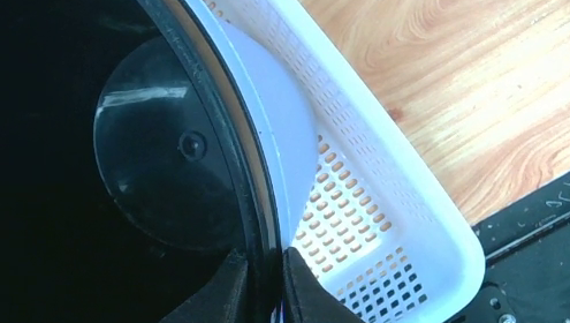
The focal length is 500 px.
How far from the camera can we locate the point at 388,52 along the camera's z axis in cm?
41.5

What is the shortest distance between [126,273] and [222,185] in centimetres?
6.1

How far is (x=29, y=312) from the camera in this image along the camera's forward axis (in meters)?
0.20

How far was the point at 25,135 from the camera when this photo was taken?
22.2 centimetres

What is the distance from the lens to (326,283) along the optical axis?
44.1 centimetres

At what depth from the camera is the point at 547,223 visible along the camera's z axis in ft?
1.41

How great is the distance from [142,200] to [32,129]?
5.9 cm

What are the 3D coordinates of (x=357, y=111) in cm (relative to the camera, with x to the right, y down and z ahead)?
(4.6, -3.2, 32.5)

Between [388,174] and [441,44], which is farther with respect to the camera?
[441,44]

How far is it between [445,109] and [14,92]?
1.054 feet

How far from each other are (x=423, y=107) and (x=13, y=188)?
0.31m

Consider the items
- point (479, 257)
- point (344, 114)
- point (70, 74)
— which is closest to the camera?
point (70, 74)

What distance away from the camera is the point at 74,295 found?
21.4 cm

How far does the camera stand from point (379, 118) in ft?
1.05

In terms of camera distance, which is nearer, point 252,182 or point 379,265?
point 252,182

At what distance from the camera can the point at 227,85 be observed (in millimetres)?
124

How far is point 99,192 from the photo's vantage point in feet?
0.79

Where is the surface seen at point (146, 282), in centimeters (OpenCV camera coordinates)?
(-6.4, 5.6, 22.5)

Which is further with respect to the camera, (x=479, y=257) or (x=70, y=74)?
(x=479, y=257)

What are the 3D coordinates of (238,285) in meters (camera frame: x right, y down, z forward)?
(-0.010, 0.027, 0.106)

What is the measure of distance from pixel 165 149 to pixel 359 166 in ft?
0.73

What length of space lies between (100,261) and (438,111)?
0.975 feet

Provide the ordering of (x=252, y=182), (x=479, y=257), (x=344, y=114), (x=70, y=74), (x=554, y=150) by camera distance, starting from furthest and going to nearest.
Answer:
1. (x=554, y=150)
2. (x=344, y=114)
3. (x=479, y=257)
4. (x=70, y=74)
5. (x=252, y=182)
